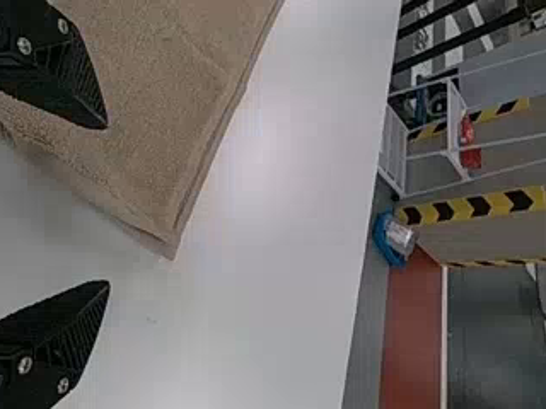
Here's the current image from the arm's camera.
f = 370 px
**Question:** depth check: the point at column 495, row 345 beyond the point at column 345, row 276? Reply YES or NO.
**Answer:** YES.

**Question:** Tell me the distance from the viewpoint to the point at column 104, row 321. (Unit: cm) A rough figure will do. Leave out the unit.
**Answer:** 25

**Question:** In the actual world, the point at column 545, row 229 is how far from the point at column 89, row 224? (Unit: cm) A rough figure will do. Leave out the unit.
**Answer:** 257

**Question:** Is the point at column 545, row 229 at less than 500 cm from the camera? Reply YES or NO.
**Answer:** YES.

**Question:** Estimate the camera's range to the point at column 89, row 224. (Unit: cm) A rough figure will do. Leave out the unit.
**Answer:** 25

